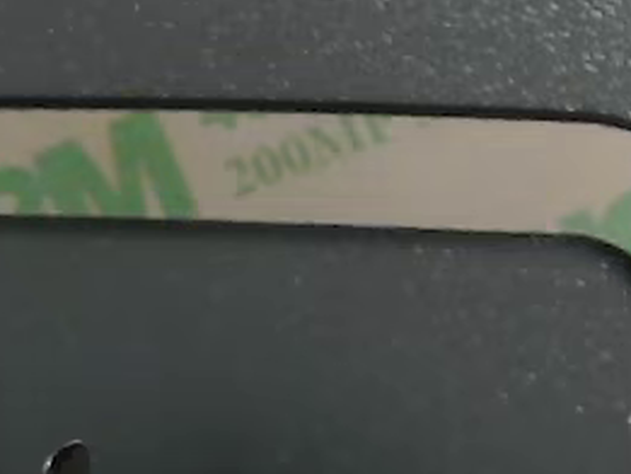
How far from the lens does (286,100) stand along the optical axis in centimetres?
15.8

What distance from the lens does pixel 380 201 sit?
154 millimetres

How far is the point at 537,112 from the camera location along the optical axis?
15.6 cm

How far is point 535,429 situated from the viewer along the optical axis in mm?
164

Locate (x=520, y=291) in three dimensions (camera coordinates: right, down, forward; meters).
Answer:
(0.020, 0.005, 0.160)

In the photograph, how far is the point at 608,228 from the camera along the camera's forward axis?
15.2cm

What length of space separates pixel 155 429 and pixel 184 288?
0.050 ft

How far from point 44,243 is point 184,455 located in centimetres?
2.6

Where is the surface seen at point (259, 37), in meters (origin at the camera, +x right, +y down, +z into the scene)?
(-0.005, -0.019, 0.157)

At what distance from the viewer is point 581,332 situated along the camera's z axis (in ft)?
0.527

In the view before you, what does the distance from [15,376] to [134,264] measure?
0.018 metres

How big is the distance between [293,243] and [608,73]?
3.4 centimetres

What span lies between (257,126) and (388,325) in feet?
0.080

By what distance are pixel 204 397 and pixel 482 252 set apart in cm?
3.1

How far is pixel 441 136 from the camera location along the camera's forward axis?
0.497ft

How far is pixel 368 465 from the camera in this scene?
167mm

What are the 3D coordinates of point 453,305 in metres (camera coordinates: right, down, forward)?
(0.013, 0.007, 0.161)

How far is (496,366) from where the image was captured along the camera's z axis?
16.2 cm
